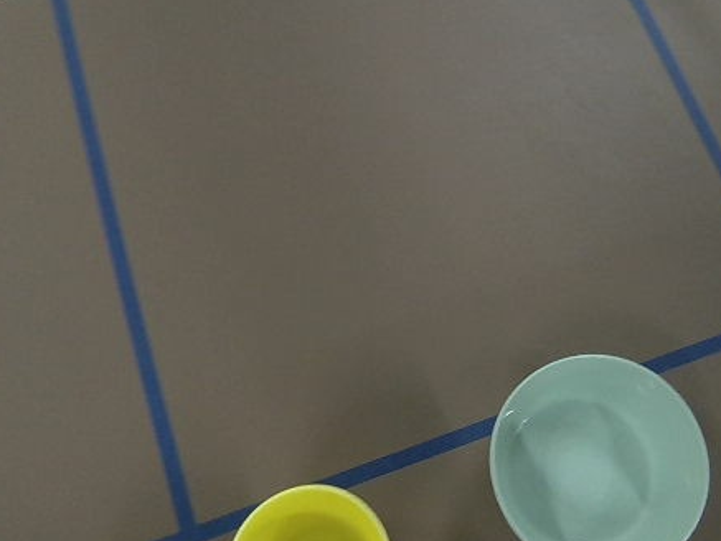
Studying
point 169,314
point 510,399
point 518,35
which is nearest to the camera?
point 510,399

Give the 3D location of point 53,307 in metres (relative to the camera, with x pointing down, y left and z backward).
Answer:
(0.023, 0.188, -0.482)

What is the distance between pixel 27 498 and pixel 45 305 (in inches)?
4.57

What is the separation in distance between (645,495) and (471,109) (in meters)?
0.276

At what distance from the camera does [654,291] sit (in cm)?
48.2

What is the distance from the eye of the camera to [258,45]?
1.807ft

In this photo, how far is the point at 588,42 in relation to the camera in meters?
0.551

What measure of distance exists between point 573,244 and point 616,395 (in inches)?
4.09

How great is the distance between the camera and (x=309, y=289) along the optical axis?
0.485m

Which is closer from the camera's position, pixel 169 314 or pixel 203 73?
pixel 169 314

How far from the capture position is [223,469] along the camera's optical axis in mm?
445

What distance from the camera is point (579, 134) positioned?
52.4 cm

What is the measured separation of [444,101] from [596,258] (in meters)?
0.150

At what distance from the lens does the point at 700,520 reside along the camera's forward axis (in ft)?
1.416

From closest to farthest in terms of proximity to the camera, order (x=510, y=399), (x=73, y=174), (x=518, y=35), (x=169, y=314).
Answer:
(x=510, y=399) < (x=169, y=314) < (x=73, y=174) < (x=518, y=35)

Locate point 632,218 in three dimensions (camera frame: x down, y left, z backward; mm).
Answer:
(-34, -179, -500)

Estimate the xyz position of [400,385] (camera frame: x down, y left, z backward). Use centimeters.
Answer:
(7.0, -2.4, -46.2)

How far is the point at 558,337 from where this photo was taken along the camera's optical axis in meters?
0.473

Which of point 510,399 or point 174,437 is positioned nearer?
point 510,399

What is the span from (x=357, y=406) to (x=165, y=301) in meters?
0.136

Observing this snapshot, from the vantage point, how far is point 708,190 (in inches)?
19.96

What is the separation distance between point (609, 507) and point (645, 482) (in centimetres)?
2.6
